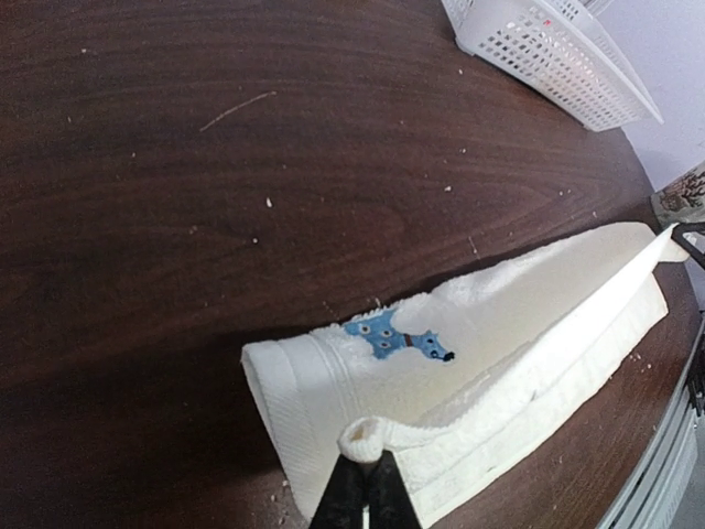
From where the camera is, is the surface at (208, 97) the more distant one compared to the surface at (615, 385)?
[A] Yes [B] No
[B]
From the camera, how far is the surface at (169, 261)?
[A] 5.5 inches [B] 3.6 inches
[A]
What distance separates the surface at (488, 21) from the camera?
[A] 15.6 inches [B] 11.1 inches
[B]
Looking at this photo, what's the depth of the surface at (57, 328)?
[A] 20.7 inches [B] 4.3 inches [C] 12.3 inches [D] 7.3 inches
[B]
